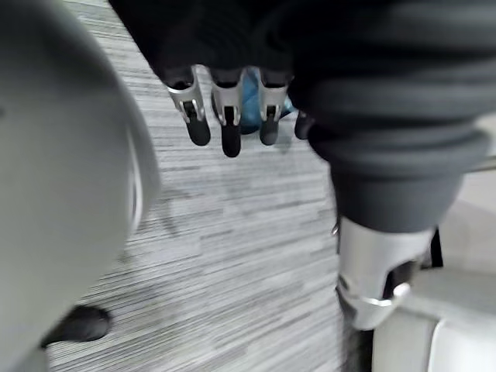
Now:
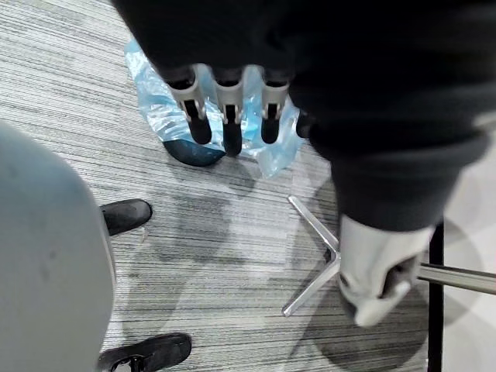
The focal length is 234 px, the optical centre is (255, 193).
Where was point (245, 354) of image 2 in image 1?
[310, 273]
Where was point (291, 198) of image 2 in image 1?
hidden
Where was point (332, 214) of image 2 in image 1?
hidden
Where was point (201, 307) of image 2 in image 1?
[275, 247]
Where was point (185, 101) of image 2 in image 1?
on the gripper
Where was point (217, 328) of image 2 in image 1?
[289, 260]
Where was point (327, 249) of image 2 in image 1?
hidden
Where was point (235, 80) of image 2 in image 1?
on the gripper
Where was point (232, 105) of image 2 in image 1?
on the gripper
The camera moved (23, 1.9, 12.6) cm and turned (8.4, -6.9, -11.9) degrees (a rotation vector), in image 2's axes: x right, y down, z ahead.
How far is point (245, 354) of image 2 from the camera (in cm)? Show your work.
In image 1: (310, 273)
Lens distortion: small
Without the rotation = (310, 273) rotated by (-8.4, 6.9, 11.9) degrees = (322, 331)
Disparity in x = 322 − 245 = 77 px
Pixels from centre = 322 − 255 = 67 px
Depth = (focal length × move right − pixels from centre × move ahead) / disparity = (234 × 23 − 67 × 12.6) / 77 = (5382 − 844.2) / 77 = 4537.8 / 77 = 58.9 cm
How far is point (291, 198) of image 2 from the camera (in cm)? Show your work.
In image 1: hidden, so can't triangulate
Depth ≈ 68.0 cm
